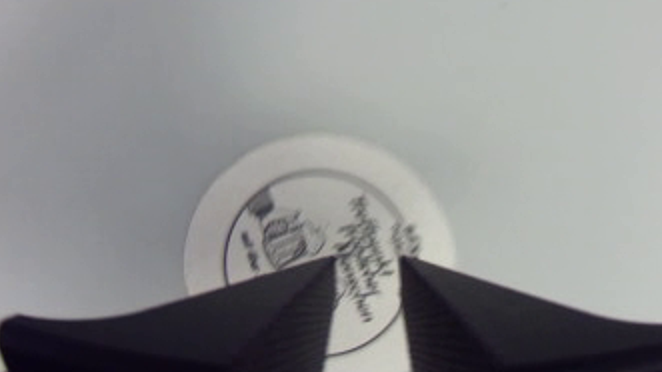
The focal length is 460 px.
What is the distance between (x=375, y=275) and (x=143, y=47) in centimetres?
14.5

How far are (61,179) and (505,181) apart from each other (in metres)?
0.19

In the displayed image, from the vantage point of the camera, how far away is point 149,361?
0.05 meters

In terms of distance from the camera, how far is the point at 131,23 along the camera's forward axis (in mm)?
198

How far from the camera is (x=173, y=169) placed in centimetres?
17.6

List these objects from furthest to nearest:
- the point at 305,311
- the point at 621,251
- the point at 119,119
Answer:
the point at 119,119 > the point at 621,251 > the point at 305,311

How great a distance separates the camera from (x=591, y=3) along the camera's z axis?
19.4cm

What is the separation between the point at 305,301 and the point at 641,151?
0.547 feet

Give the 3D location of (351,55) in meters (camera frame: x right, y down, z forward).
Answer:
(0.008, -0.055, 0.187)

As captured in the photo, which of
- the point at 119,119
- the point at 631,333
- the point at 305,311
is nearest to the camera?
the point at 631,333

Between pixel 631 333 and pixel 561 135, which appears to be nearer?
pixel 631 333

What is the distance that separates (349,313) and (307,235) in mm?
32

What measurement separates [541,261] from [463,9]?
0.389ft

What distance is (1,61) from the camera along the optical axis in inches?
7.74

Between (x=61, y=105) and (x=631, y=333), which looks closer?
(x=631, y=333)

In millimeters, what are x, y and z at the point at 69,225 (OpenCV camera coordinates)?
(-112, 19, 171)

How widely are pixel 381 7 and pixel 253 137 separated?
3.27 inches

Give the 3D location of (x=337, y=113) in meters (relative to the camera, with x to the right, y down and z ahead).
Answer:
(0.002, -0.029, 0.180)

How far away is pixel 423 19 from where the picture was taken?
0.19 meters

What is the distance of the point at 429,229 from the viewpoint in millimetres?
165

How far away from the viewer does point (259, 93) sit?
184mm

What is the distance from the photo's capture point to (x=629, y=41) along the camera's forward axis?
188 millimetres

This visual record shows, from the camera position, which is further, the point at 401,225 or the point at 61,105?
the point at 61,105
